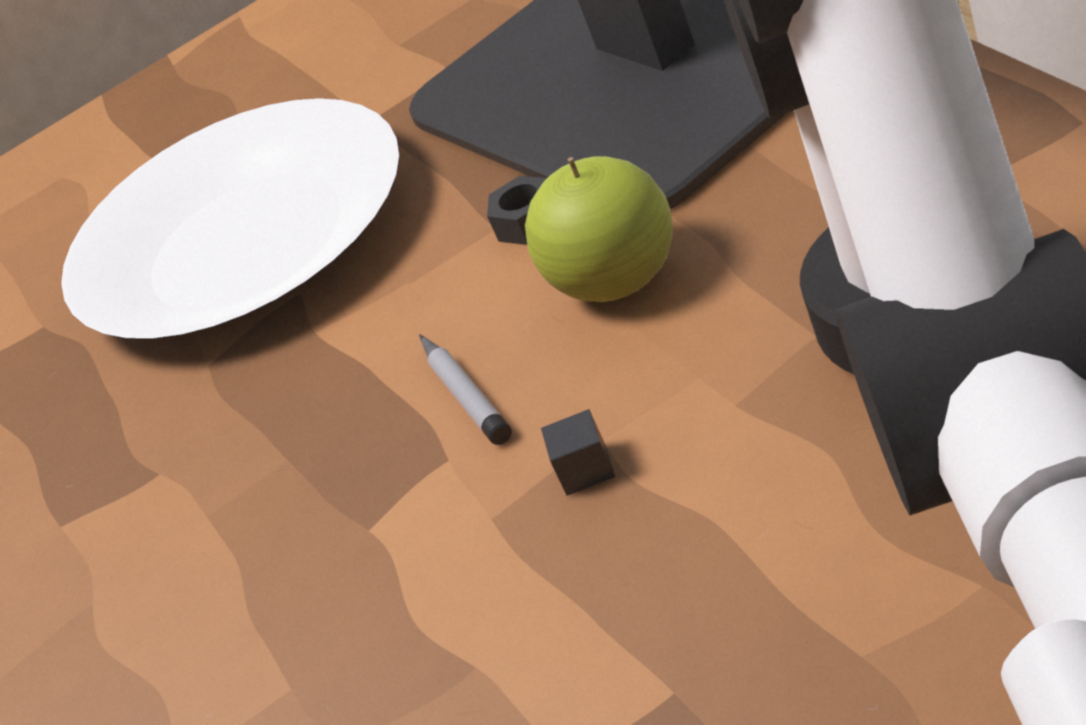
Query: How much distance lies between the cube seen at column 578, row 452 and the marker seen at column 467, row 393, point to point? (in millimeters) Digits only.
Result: 87
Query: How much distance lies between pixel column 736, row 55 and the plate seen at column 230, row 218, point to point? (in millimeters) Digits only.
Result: 293
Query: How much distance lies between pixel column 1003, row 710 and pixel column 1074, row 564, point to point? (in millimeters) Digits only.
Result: 152
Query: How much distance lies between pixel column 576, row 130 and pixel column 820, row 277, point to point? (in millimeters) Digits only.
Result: 231
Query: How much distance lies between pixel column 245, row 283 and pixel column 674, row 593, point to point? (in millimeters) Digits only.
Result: 355
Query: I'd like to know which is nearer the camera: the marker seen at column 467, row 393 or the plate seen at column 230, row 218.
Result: marker
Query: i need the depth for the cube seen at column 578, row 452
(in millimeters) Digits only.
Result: 758
